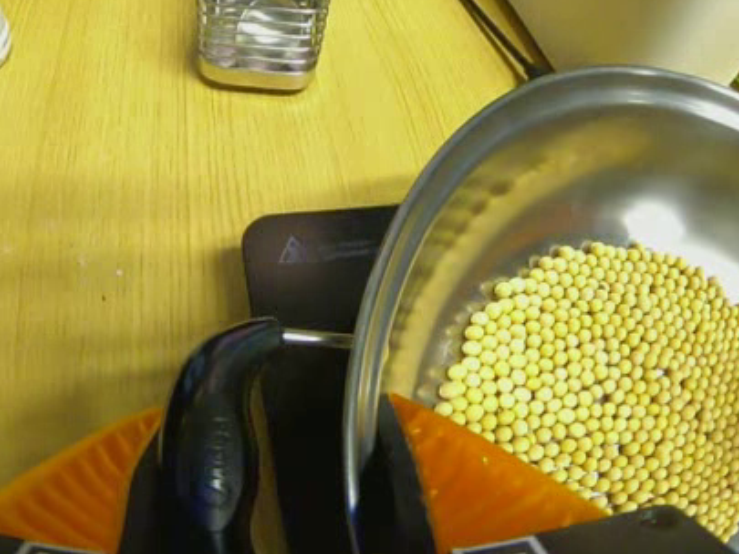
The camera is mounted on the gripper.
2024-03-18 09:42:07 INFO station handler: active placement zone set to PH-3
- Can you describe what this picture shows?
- A metal pan holding many small, round, pale yellow bean-like pieces sits over a black flat device on a wooden table, with orange and black gripper fingers at its rim.
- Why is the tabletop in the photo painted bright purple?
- It isn't purple; it's yellowish wood.
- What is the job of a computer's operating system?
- It manages the computer's hardware and lets other programs run.
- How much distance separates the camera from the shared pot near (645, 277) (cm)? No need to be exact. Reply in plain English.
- Roughly 24cm.
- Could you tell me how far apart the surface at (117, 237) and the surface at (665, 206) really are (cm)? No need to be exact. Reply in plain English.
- approx 26cm
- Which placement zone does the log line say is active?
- PH-3
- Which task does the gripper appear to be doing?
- Gripping or moving the pan
